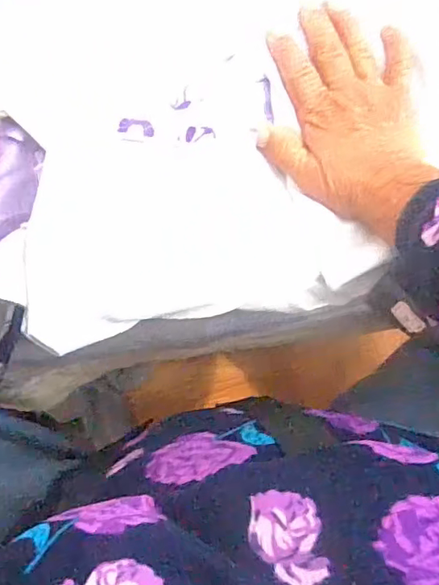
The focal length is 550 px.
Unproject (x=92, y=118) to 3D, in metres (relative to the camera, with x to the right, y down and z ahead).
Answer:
(-0.089, -0.120, 0.389)

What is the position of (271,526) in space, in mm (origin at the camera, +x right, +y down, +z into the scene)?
(22, 100, 229)

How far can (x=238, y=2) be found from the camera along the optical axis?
40.9 centimetres

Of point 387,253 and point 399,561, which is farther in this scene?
point 387,253

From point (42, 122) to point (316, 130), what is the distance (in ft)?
0.62

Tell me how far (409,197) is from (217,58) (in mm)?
162

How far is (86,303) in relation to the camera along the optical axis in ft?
1.27

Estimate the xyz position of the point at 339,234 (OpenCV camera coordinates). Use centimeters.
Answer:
(8.2, -3.9, 39.3)

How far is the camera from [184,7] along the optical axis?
1.304ft

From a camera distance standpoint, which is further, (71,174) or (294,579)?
(71,174)

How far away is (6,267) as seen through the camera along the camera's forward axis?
0.37m

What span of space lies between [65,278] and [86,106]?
0.12m

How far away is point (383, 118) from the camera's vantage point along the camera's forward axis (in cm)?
40.1

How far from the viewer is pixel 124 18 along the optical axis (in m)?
0.40

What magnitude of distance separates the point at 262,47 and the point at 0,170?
20.6 centimetres

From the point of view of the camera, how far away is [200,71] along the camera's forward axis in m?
0.40

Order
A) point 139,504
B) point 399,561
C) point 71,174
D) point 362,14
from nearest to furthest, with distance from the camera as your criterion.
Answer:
point 399,561 → point 139,504 → point 71,174 → point 362,14

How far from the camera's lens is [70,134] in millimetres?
384

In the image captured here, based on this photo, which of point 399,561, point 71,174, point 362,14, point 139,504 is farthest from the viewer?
point 362,14

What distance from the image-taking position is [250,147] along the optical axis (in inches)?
15.65

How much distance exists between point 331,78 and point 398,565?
324 millimetres

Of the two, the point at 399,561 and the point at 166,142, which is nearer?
the point at 399,561

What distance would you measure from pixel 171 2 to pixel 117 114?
0.08 m
